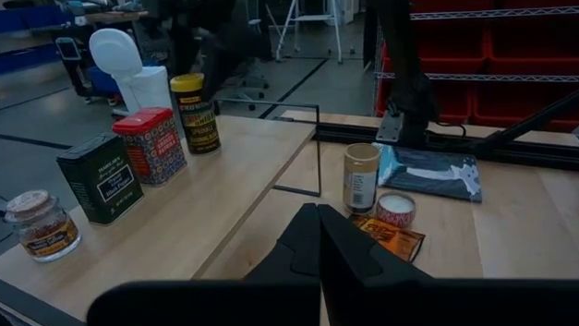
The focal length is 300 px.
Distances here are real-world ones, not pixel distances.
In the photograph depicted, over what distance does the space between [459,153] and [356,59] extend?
4.336 meters

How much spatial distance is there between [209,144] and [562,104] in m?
0.625

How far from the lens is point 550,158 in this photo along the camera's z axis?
0.594 meters

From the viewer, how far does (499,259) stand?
0.414 m

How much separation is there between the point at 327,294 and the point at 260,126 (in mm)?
440

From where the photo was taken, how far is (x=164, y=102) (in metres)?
2.534

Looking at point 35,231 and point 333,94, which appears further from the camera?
point 333,94

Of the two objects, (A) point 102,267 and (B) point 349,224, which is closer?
(B) point 349,224

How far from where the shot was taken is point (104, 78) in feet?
9.611

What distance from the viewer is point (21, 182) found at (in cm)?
217.5

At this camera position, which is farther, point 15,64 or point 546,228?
point 15,64

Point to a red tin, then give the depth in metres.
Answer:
(152, 144), 0.353 metres

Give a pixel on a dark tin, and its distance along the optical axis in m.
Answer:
[100, 176], 0.298 m

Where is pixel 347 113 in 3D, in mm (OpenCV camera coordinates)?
(551, -473, 2843)

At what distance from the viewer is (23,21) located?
411.6 centimetres

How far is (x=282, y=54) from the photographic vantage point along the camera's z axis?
508.3 centimetres

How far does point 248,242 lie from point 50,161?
8.932ft

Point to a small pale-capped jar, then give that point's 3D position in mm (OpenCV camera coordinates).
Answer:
(38, 223), at (-223, 53, 263)

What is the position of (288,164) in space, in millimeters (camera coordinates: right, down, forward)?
(-1, 3, 414)

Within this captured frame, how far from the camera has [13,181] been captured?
86.44 inches
